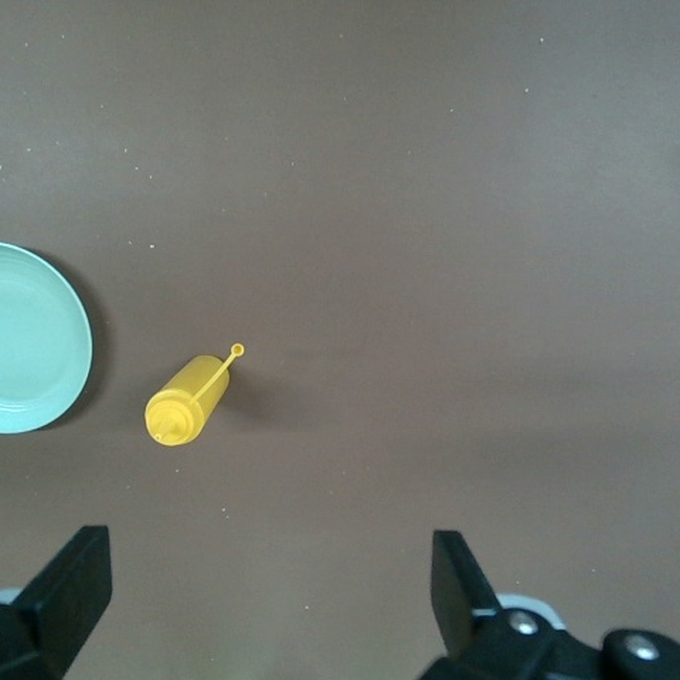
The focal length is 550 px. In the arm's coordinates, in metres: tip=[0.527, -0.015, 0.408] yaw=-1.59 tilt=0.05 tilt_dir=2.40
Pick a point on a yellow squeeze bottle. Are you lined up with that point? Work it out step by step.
Yellow squeeze bottle: at (177, 411)
Where the gripper would land: (311, 338)
Offset right in the image ≈ -0.100 m
Offset up in the image ≈ -0.034 m
Image right, in the arm's axes = (cos(yaw), sin(yaw)) = (cos(-1.59), sin(-1.59)) = (-0.019, -1.000)
Image up, in the arm's axes = (-sin(yaw), cos(yaw)) = (1.000, -0.019)
Move = offset right · image right + offset up · image up = -0.100 · (-0.019, -1.000) + (-0.034) · (1.000, -0.019) = (-0.032, 0.101) m
New position = tip + move = (0.527, -0.015) + (-0.032, 0.101) = (0.495, 0.086) m
Distance to move = √((-0.032)² + 0.101²) = 0.106 m
Lined up (within 0.02 m)? 0.106 ≥ 0.02, so no
